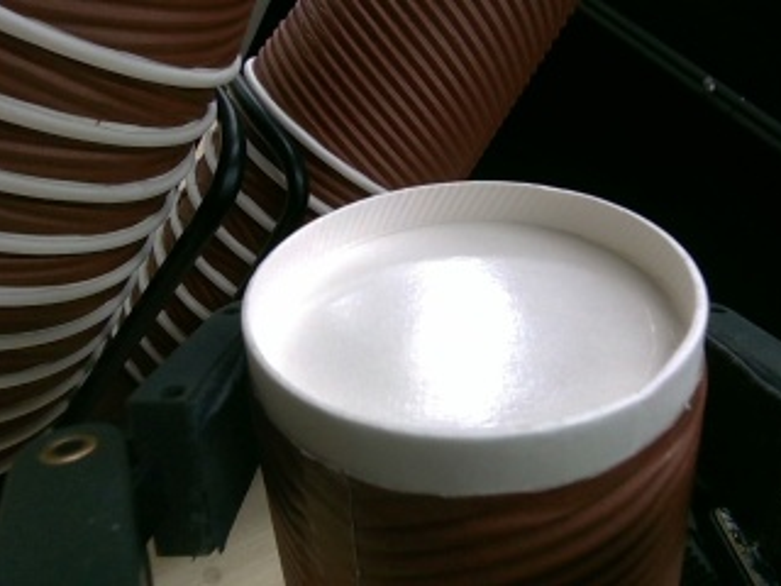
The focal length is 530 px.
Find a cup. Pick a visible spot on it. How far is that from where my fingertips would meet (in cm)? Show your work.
Where the fingertips would meet: pixel (460, 328), depth: about 11.4 cm
Cup: pixel (477, 311), depth: about 8.3 cm
Ahead = object depth - fingertip depth = 8.3 - 11.4 = -3.1 cm
Right of the fingertips: about 0.0 cm
Down from the fingertips: about -0.5 cm
Straight-line distance = sqrt(ahead^2 + right^2 + down^2) = sqrt((-3.1)^2 + 0.0^2 + (-0.5)^2) = 3.1 cm
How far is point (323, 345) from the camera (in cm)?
8.0
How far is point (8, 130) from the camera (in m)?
0.09
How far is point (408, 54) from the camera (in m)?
0.16
